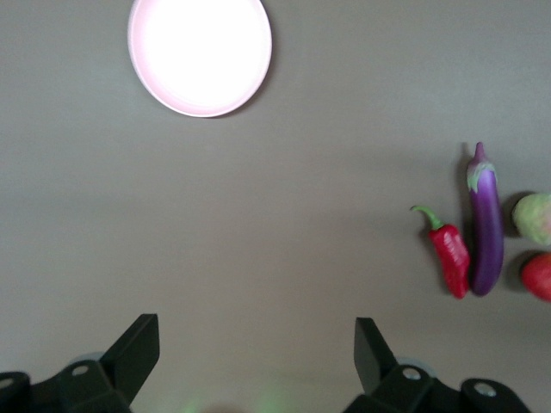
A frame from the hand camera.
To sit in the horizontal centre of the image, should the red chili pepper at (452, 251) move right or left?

left

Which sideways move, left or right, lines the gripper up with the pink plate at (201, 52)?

left

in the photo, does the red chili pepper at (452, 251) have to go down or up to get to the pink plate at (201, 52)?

up

